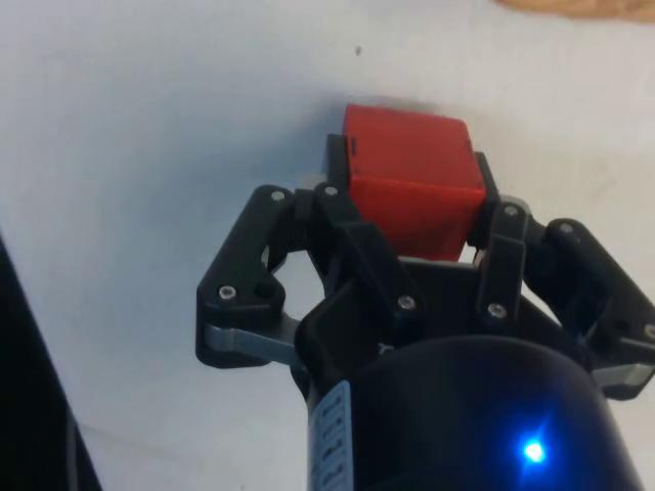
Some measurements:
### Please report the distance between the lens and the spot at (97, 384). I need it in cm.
approx. 43.5 cm

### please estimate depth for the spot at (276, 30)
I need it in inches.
approx. 9.9 in

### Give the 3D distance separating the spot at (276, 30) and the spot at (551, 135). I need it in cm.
approx. 13.0 cm

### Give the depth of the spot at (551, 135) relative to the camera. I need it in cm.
approx. 28.3 cm

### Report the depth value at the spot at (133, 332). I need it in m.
approx. 0.394 m

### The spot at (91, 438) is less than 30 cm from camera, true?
nope

